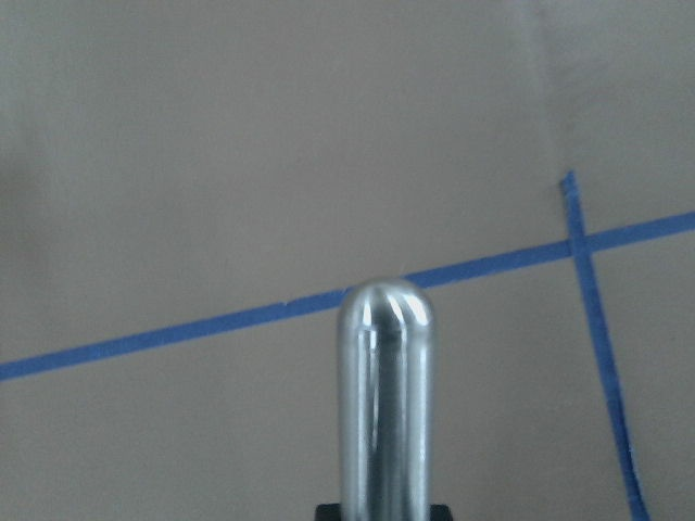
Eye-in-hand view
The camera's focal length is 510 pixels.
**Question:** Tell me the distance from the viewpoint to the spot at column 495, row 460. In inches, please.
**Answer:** 10.9 inches

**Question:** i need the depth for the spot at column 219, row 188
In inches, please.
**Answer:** 11.6 inches

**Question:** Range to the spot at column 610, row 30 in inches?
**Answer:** 11.1 inches

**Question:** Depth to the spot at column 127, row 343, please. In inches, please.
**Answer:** 11.6 inches

